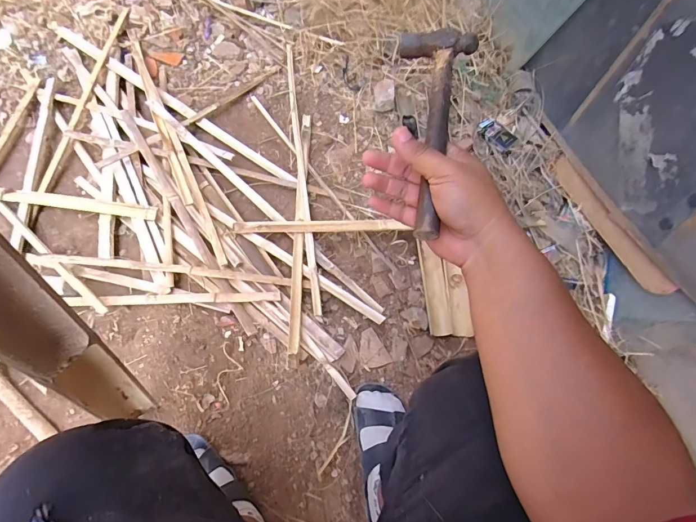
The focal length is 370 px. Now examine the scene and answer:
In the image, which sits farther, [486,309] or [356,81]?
[356,81]

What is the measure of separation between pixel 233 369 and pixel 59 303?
458 mm

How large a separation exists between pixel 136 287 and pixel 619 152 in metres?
1.140

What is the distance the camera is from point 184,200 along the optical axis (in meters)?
0.851

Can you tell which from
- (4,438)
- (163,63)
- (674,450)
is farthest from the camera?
(163,63)

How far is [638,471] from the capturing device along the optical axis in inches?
9.94

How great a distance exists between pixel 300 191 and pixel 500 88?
30.09 inches

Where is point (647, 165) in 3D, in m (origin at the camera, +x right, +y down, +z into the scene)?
(0.634, -0.202, 0.807)

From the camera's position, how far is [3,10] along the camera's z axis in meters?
1.217

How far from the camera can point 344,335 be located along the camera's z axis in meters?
0.808

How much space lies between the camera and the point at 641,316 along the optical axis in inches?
33.10

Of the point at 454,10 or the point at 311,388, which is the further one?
the point at 454,10

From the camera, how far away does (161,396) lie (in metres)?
0.743

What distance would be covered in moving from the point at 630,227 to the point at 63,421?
1.237 meters

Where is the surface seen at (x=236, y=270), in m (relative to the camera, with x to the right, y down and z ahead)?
(-0.252, 0.021, 0.841)

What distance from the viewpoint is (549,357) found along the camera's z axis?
0.906 feet

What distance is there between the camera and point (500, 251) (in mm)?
301

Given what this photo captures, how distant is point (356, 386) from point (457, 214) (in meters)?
0.548

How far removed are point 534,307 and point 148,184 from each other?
3.132 ft

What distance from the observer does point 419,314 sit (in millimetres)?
850

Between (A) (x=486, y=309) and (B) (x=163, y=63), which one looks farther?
(B) (x=163, y=63)

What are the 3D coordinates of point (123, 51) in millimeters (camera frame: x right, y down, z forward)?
(-715, -665, 1187)

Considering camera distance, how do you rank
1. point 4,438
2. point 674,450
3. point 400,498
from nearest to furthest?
point 674,450, point 400,498, point 4,438
